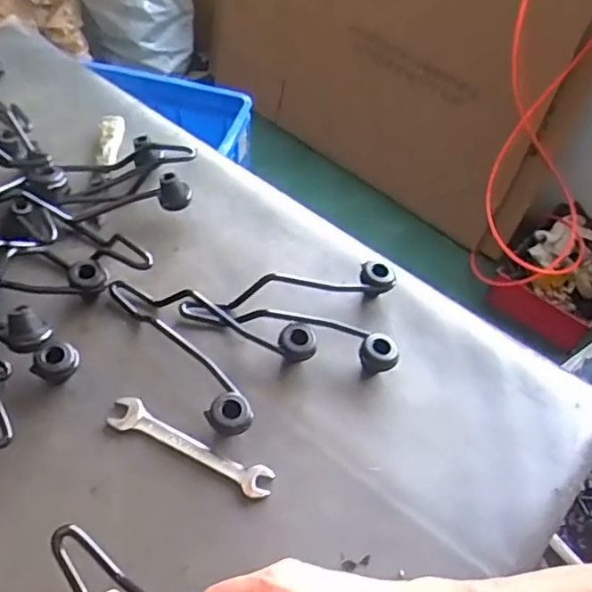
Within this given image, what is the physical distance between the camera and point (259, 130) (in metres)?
2.05

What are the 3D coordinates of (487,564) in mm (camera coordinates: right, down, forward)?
(139, 196, 415)

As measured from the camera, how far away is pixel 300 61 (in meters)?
1.87

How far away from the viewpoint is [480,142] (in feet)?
4.75

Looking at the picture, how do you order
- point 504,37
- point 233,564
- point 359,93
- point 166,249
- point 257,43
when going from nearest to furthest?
point 233,564
point 166,249
point 504,37
point 359,93
point 257,43

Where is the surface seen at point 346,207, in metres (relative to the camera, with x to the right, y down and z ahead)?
(0.154, -0.263, 1.829)

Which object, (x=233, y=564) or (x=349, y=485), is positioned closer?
(x=233, y=564)

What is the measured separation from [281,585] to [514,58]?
1.28 metres

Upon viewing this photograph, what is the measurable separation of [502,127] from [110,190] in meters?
1.02

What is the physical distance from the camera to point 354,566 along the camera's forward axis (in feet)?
1.37

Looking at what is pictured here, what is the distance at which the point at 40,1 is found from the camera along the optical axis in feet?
5.97

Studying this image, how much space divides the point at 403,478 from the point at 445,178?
4.107ft

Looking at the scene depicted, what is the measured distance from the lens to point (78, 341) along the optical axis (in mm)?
538

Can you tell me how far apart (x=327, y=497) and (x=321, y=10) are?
5.281 ft

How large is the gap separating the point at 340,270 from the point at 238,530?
0.27 m

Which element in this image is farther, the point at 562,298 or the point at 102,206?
the point at 562,298

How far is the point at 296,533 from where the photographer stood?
431 mm

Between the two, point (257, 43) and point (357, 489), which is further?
point (257, 43)

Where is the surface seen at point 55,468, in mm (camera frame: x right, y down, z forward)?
(-184, 134, 459)

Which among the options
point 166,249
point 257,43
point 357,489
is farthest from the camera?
point 257,43

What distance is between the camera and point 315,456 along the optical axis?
47.4 centimetres

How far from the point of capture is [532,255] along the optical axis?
1.54 m

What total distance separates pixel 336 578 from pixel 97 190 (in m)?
0.48
